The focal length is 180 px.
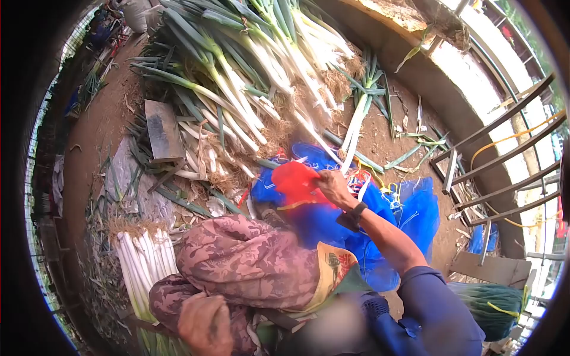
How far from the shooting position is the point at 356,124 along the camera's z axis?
763 mm

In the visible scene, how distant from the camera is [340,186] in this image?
487 mm

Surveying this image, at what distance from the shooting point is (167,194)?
760mm

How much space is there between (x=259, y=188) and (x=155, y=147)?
45.4 cm

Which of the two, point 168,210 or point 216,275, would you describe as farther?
point 168,210

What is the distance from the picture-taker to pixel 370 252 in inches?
23.92

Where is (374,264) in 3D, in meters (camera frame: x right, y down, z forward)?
(0.315, 0.347, 0.649)

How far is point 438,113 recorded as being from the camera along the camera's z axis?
76.8 cm

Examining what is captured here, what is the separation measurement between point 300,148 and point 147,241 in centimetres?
69.0

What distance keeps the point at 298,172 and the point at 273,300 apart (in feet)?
1.197

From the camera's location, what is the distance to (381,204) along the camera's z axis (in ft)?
2.013

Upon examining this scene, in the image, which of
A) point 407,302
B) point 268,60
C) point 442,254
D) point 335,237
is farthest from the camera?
point 442,254

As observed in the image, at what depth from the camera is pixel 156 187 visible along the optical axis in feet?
2.469

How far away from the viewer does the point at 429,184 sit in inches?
29.47

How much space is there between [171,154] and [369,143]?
85.7cm

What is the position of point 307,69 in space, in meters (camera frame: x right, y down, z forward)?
(0.037, -0.406, 0.576)

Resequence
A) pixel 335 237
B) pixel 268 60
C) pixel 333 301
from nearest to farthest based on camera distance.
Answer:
pixel 333 301 < pixel 268 60 < pixel 335 237

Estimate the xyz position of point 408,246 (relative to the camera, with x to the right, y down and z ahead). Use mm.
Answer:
(247, 146, 333)

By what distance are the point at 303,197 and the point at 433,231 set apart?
25.27 inches

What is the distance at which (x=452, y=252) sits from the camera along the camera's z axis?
2.439 ft

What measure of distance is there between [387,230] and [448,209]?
2.455 feet

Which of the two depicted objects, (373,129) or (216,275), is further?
(373,129)
